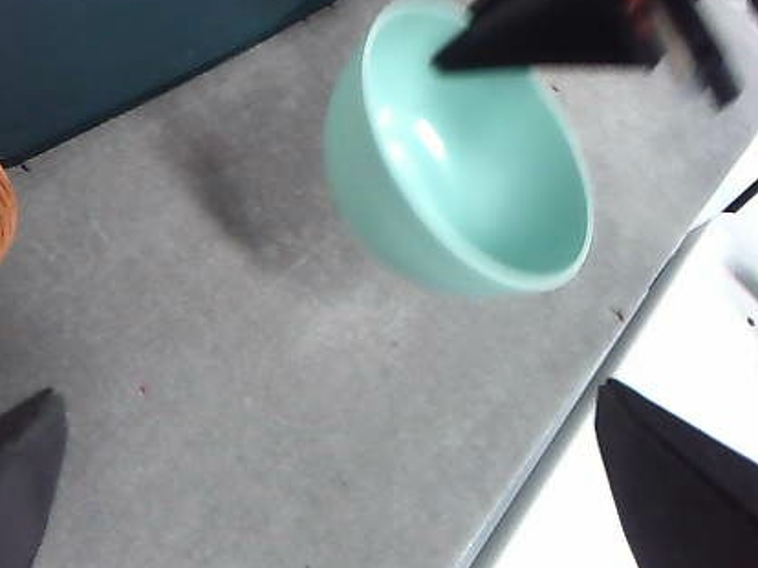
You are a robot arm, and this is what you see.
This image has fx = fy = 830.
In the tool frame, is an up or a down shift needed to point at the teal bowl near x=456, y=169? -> Down
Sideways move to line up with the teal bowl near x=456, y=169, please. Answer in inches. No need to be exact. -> Right: 2 inches
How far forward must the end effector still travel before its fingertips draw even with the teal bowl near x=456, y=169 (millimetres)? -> 271 millimetres
